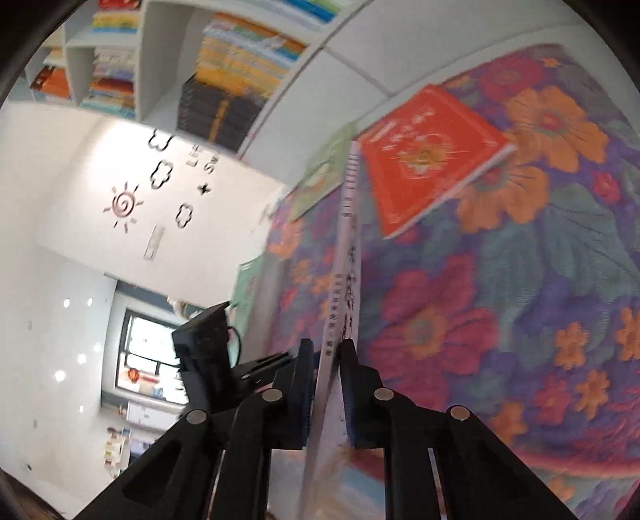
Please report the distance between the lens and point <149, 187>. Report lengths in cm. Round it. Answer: It's about 138 centimetres away.
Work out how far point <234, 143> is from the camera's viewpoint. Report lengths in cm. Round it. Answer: Point <234, 143> sits about 61 centimetres away.
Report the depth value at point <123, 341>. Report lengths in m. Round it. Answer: About 2.99 metres.
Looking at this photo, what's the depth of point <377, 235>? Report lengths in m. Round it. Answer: Close to 0.21 metres.
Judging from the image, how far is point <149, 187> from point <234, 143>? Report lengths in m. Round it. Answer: Just about 1.29 metres.
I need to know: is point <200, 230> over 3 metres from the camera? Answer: nope
